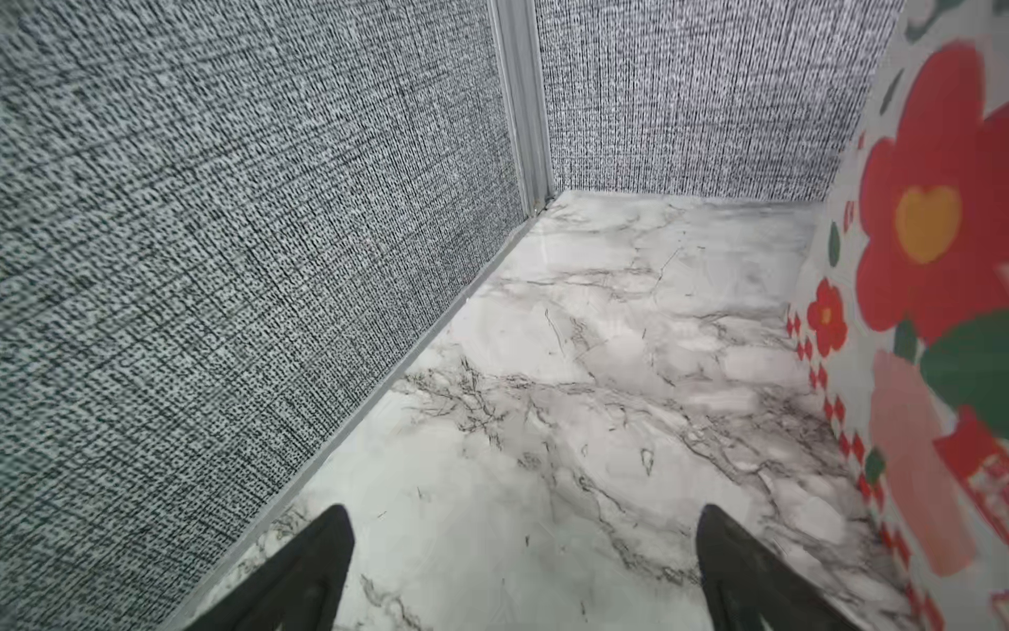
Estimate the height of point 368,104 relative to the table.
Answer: 169 mm.
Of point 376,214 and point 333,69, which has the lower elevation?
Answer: Point 376,214.
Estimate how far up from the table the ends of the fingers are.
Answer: 115 mm.
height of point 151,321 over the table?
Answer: 114 mm.
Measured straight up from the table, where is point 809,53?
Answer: 119 mm.
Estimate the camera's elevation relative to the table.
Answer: 214 mm.
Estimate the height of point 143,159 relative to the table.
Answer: 186 mm.
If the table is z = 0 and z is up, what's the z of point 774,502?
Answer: 0 mm.
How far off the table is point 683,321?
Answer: 0 mm.
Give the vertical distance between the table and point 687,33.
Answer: 149 mm.
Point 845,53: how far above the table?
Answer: 116 mm.
